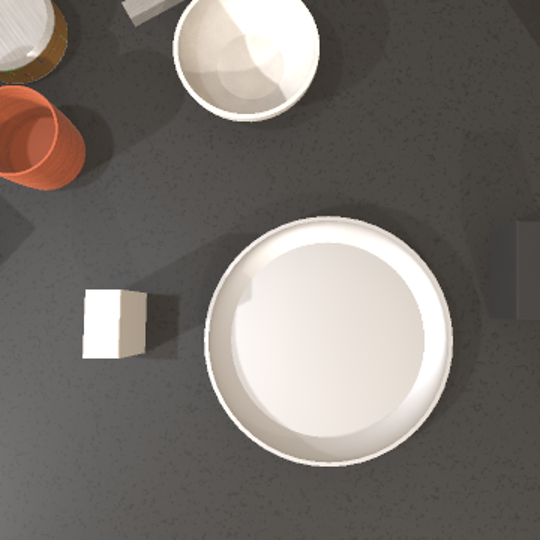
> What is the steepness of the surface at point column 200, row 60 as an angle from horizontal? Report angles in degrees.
about 39°
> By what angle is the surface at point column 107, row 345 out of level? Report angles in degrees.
about 0°
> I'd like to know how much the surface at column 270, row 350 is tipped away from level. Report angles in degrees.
about 0°
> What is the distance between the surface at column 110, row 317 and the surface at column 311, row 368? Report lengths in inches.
about 6.5 inches
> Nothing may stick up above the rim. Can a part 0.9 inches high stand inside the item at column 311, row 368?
no
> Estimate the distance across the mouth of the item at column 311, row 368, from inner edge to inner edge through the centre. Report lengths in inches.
about 7.7 inches
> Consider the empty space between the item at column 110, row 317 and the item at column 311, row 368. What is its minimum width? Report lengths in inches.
about 2.1 inches
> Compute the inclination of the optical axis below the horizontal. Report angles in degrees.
about 84°
